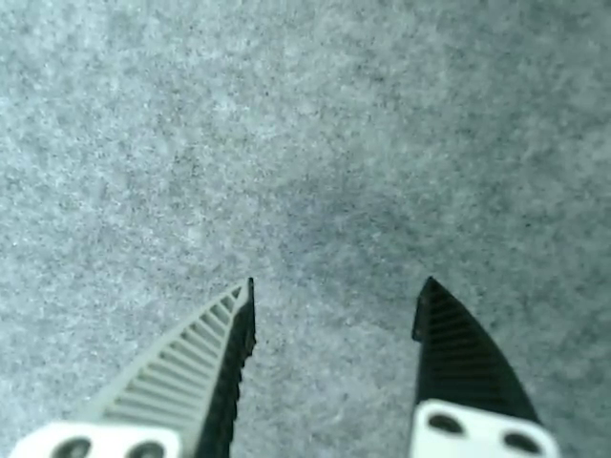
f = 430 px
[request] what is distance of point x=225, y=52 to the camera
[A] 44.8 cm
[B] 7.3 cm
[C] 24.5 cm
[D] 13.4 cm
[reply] D
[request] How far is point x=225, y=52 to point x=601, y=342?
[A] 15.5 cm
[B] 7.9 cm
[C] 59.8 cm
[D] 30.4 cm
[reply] A
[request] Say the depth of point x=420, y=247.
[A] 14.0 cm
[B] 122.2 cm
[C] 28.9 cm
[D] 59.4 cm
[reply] A
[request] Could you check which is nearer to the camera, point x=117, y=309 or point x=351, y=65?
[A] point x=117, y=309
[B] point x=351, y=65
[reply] B
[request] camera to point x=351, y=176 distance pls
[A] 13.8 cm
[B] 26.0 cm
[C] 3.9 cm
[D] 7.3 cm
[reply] A
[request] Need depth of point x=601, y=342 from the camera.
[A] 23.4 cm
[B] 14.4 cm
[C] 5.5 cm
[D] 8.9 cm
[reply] B
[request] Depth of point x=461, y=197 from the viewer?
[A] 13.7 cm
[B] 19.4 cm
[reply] A
